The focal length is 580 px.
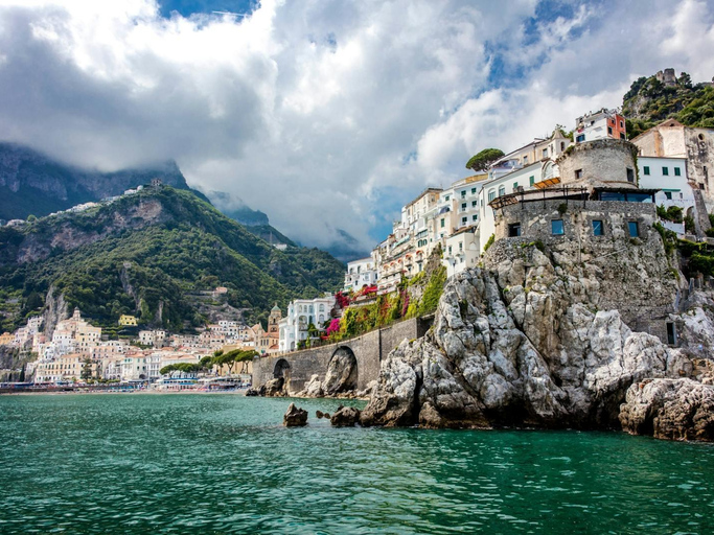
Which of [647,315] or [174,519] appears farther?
[647,315]

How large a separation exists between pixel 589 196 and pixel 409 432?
75.6ft

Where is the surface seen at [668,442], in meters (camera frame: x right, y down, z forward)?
(14.86, 8.36, 27.85)

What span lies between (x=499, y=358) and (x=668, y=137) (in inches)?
1302

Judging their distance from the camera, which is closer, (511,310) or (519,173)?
(511,310)

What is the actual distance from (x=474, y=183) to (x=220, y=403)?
131ft

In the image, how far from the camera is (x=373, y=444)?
28.4m

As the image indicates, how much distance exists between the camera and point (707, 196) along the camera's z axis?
52.3 m

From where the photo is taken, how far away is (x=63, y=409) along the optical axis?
2505 inches

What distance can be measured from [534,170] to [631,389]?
25665mm

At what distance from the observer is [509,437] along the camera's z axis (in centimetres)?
3008

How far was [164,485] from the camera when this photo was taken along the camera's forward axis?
20.3 m

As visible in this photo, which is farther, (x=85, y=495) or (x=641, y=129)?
(x=641, y=129)

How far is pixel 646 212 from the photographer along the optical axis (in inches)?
1667

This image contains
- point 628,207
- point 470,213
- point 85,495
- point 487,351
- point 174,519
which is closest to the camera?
point 174,519

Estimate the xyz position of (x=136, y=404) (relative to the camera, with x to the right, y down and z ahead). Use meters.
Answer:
(-28.04, 17.48, 73.54)

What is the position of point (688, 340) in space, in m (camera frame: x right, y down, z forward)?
(21.44, 4.70, 37.78)

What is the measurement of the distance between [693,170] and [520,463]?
4148cm

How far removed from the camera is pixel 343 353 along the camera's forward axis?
6886 centimetres

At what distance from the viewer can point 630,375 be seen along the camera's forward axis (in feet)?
111

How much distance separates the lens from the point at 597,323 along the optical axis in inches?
1458

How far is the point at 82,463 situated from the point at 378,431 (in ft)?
52.0

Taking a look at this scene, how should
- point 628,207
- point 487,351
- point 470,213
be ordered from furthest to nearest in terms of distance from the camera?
point 470,213 → point 628,207 → point 487,351
